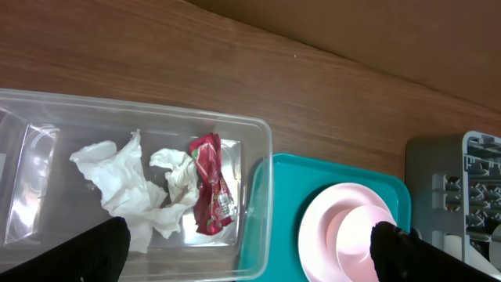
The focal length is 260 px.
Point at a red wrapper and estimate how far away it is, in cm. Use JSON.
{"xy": [214, 206], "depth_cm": 34.5}
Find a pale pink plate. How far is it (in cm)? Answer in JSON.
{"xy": [345, 196], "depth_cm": 42.8}
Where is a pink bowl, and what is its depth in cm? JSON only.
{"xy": [364, 216], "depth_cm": 40.2}
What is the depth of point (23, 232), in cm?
31.5
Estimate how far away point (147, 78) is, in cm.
38.8
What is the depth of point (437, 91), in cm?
55.1
